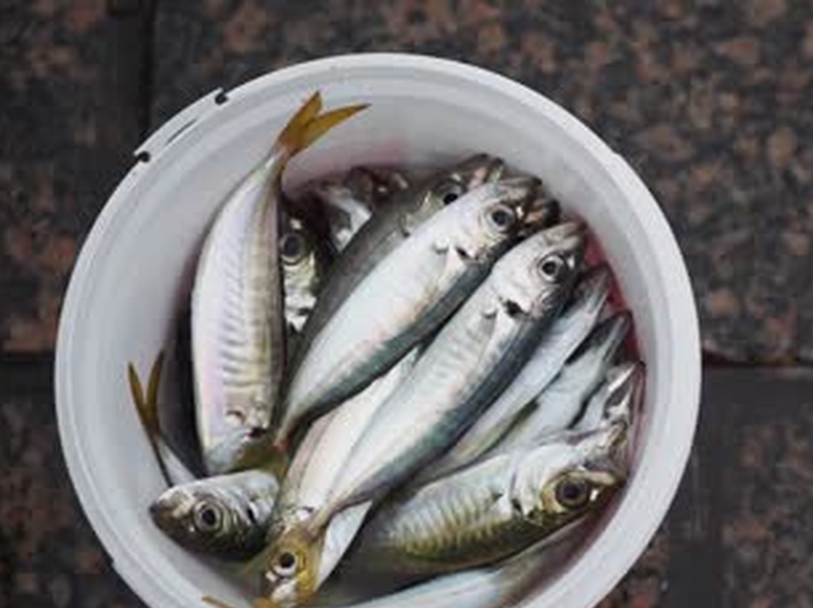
Input: For this image, determine the depth of the white bucket. Answer in cm.
Output: Around 89.9 cm.
